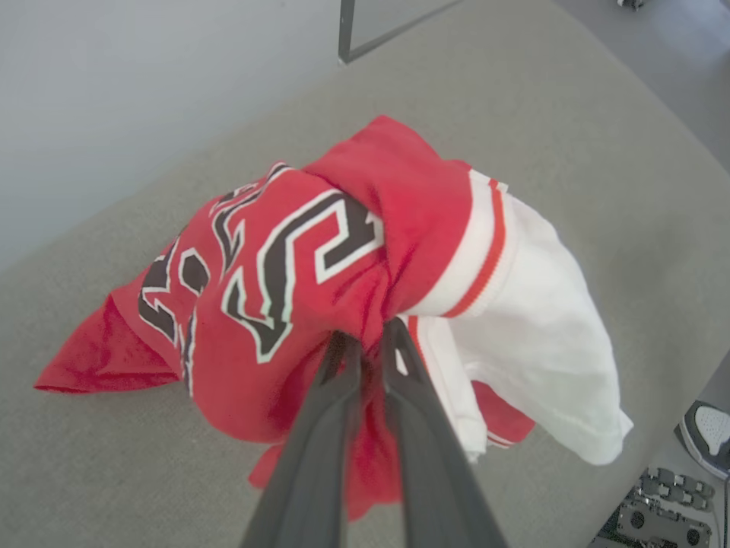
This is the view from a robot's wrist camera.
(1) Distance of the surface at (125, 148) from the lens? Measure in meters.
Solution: 0.463
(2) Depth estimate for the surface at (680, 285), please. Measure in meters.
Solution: 0.406
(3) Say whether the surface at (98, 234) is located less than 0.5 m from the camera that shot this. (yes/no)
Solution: yes
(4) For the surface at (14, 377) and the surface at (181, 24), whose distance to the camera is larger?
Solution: surface at (181, 24)
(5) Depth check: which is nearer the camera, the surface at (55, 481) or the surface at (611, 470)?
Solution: surface at (55, 481)
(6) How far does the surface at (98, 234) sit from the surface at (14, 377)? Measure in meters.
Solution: 0.129
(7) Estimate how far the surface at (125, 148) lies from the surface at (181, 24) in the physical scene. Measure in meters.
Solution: 0.173
